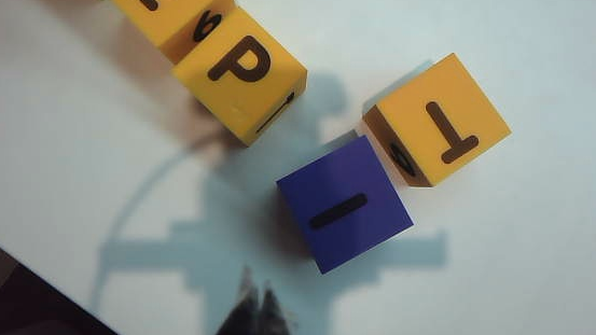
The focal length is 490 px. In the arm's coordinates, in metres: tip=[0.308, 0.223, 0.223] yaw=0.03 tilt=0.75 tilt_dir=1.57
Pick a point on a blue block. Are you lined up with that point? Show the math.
Blue block: pixel (345, 204)
Where the gripper would land if it went straight down: (281, 241)
Error right in the picture ≈ 0.032 m
Error up in the picture ≈ 0.021 m
Picture right, in the arm's axes = (cos(yaw), sin(yaw)) = (cos(0.03), sin(0.03)) = (1.000, 0.030)
Picture up, in the arm's axes = (-sin(yaw), cos(yaw)) = (-0.030, 1.000)
Move = error right × picture right + error up × picture up = 0.032 × (1.000, 0.030) + 0.021 × (-0.030, 1.000) = (0.031, 0.022) m
Target = tip + move = (0.308, 0.223) + (0.031, 0.022) = (0.339, 0.245) m
Distance to move = √(0.031² + 0.022²) = 0.038 m
Lined up (within 0.02 m)? 0.038 ≥ 0.02, so no
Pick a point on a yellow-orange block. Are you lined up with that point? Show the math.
Yellow-orange block: pixel (241, 74)
Where the gripper would land if it went straight down: (281, 241)
Error right in the picture ≈ -0.021 m
Error up in the picture ≈ 0.085 m
Picture right, in the arm's axes = (cos(yaw), sin(yaw)) = (cos(0.03), sin(0.03)) = (1.000, 0.030)
Picture up, in the arm's axes = (-sin(yaw), cos(yaw)) = (-0.030, 1.000)
Move = error right × picture right + error up × picture up = -0.021 × (1.000, 0.030) + 0.085 × (-0.030, 1.000) = (-0.024, 0.084) m
Target = tip + move = (0.308, 0.223) + (-0.024, 0.084) = (0.284, 0.307) m
Distance to move = √((-0.024)² + 0.084²) = 0.087 m
Lined up (within 0.02 m)? 0.087 ≥ 0.02, so no
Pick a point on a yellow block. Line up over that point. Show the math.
Yellow block: pixel (439, 121)
Where the gripper would land if it went straight down: (281, 241)
Error right in the picture ≈ 0.079 m
Error up in the picture ≈ 0.064 m
Picture right, in the arm's axes = (cos(yaw), sin(yaw)) = (cos(0.03), sin(0.03)) = (1.000, 0.030)
Picture up, in the arm's axes = (-sin(yaw), cos(yaw)) = (-0.030, 1.000)
Move = error right × picture right + error up × picture up = 0.079 × (1.000, 0.030) + 0.064 × (-0.030, 1.000) = (0.077, 0.066) m
Target = tip + move = (0.308, 0.223) + (0.077, 0.066) = (0.385, 0.289) m
Distance to move = √(0.077² + 0.066²) = 0.101 m
Lined up already (within 0.02 m)? 0.101 ≥ 0.02, so no
